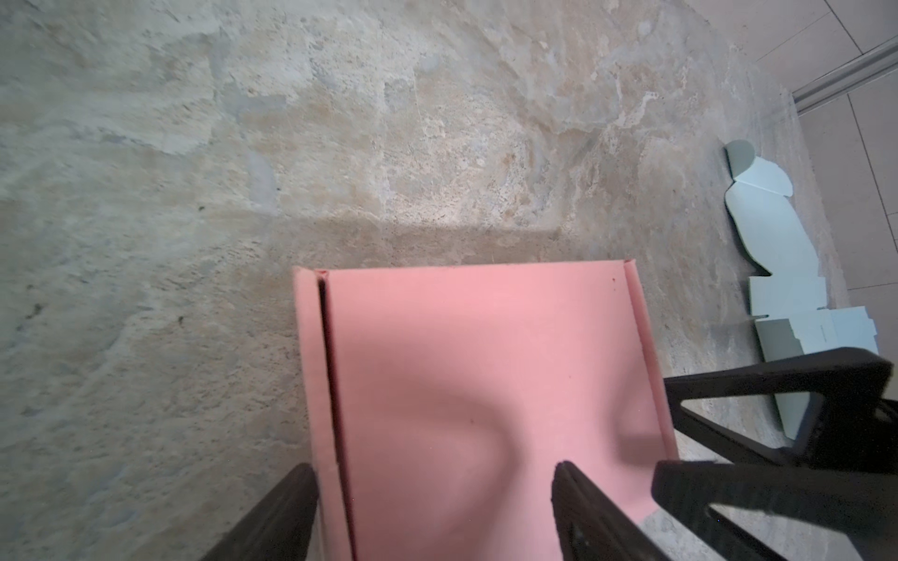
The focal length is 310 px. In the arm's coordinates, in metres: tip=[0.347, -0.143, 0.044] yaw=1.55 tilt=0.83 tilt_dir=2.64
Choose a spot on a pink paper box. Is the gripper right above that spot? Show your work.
Pink paper box: pixel (475, 375)
Going straight down, the gripper lands at: (431, 480)
Error right in the image ≈ 0.013 m
Error up in the image ≈ 0.028 m
Image right, in the arm's axes = (cos(yaw), sin(yaw)) = (cos(1.55), sin(1.55)) = (0.021, 1.000)
Image up, in the arm's axes = (-sin(yaw), cos(yaw)) = (-1.000, 0.021)
Move = error right × image right + error up × image up = 0.013 × (0.021, 1.000) + 0.028 × (-1.000, 0.021) = (-0.028, 0.014) m
Target = tip + move = (0.347, -0.143) + (-0.028, 0.014) = (0.319, -0.129) m
Distance to move = √((-0.028)² + 0.014²) = 0.031 m
Lined up (within 0.02 m)? 0.031 ≥ 0.02, so no
